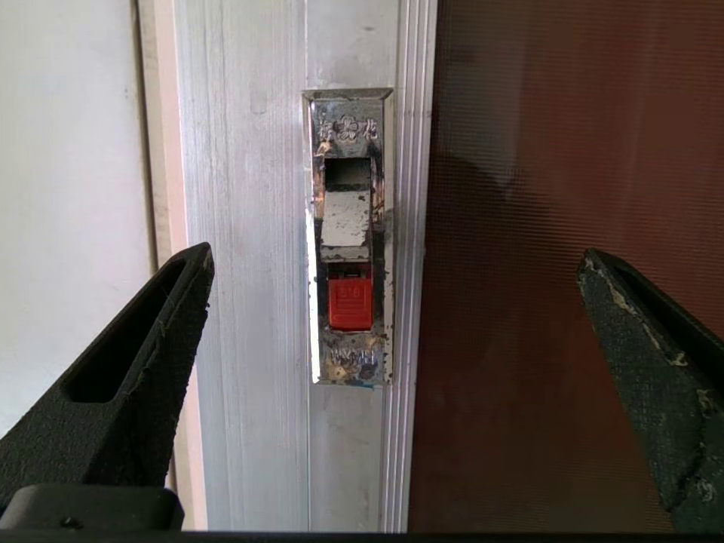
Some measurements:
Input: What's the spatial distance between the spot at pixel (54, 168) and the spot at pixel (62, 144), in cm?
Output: They're about 2.1 centimeters apart.
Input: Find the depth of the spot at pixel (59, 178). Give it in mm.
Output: Approximately 372 millimeters.
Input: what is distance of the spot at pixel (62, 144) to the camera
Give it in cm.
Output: It's about 36.5 centimeters away.
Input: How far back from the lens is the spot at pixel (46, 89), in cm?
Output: Approximately 35.4 centimeters.
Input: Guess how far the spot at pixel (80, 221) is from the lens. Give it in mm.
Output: Roughly 380 millimeters.
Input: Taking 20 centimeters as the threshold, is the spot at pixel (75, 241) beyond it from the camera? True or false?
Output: True
